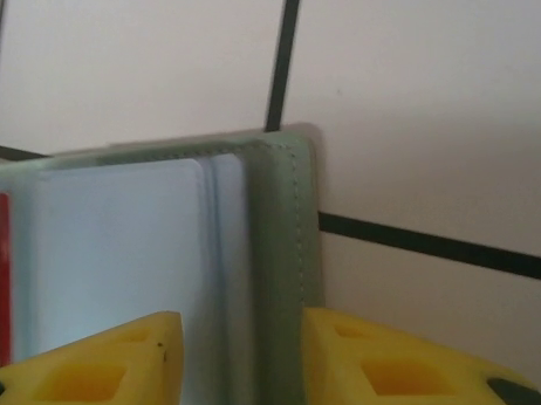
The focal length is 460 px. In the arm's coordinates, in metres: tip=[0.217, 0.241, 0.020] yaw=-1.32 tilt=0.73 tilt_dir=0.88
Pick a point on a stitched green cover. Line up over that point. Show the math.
Stitched green cover: pixel (276, 158)
Where the gripper would land: (251, 328)
Gap right in the picture ≈ 0.006 m
Gap up in the picture ≈ 0.036 m
Picture right, in the arm's axes = (cos(yaw), sin(yaw)) = (cos(-1.32), sin(-1.32)) = (0.248, -0.969)
Picture up, in the arm's axes = (-sin(yaw), cos(yaw)) = (0.969, 0.248)
Move = gap right × picture right + gap up × picture up = 0.006 × (0.248, -0.969) + 0.036 × (0.969, 0.248) = (0.036, 0.003) m
Target = tip + move = (0.217, 0.241) + (0.036, 0.003) = (0.253, 0.244) m
Length of the move = √(0.036² + 0.003²) = 0.036 m
Lined up before the move (within 0.02 m)? 0.036 ≥ 0.02, so no
